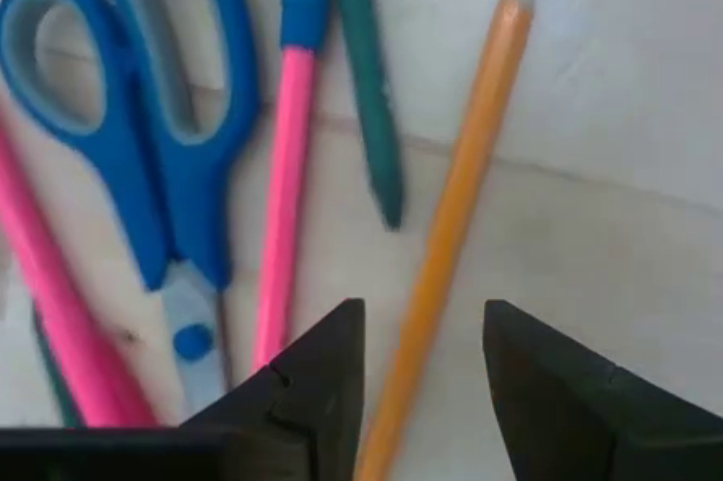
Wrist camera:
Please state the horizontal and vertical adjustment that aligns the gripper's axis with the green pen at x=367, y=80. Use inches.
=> 0.5 inches left, 1.8 inches up
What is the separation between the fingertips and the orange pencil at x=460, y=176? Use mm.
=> 33 millimetres
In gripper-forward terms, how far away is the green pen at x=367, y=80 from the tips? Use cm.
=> 3.1 centimetres
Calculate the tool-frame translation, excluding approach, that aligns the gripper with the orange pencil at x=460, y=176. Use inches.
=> 0.3 inches right, 1.0 inches up
